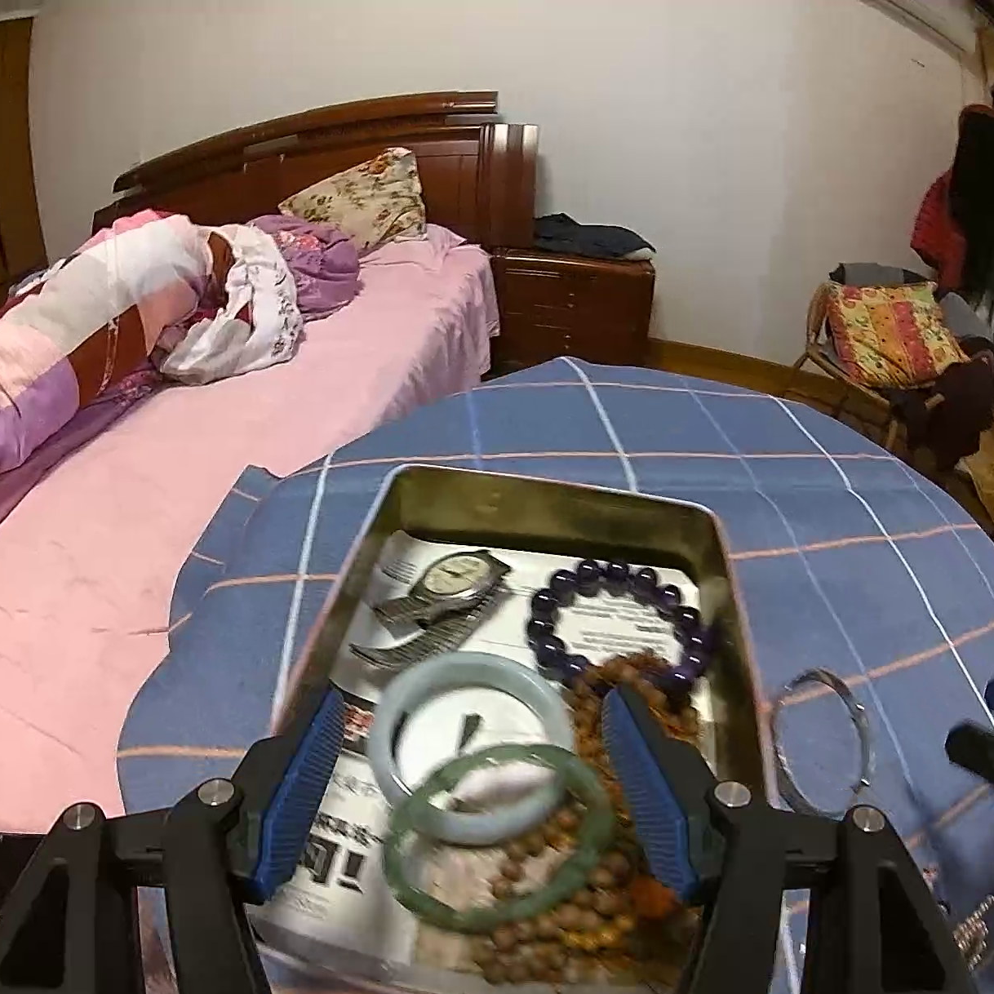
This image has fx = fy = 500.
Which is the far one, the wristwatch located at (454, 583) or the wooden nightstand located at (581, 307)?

The wooden nightstand.

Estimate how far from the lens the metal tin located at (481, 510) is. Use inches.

About 9.3 inches.

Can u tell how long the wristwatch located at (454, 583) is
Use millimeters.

Around 54 millimeters, longest side.

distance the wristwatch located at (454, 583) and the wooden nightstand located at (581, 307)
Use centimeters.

About 154.9 centimeters, straight-line.

